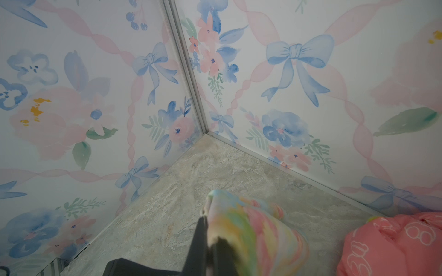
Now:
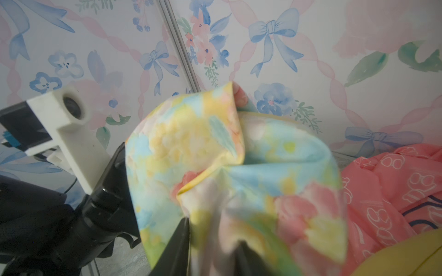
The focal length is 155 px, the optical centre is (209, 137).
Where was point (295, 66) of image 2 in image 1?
[317, 100]
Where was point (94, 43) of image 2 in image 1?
[74, 42]
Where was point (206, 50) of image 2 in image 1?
[212, 60]
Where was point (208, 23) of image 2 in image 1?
[217, 30]
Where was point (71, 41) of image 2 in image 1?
[41, 38]
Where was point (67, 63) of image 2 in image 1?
[35, 67]
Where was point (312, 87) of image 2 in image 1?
[332, 126]
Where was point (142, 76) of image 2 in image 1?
[134, 83]
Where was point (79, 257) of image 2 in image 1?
moved
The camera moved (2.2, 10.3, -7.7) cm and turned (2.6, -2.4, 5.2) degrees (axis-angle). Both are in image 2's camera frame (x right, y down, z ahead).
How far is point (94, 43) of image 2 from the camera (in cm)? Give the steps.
Same point in image 1: (74, 42)
Lens distortion: small, but non-square pixels can throw off triangulation
Depth by eye ≈ 48.0 cm
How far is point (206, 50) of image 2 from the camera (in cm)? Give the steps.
Same point in image 1: (212, 60)
Lens distortion: small, but non-square pixels can throw off triangulation
Depth by eye ≈ 62.8 cm
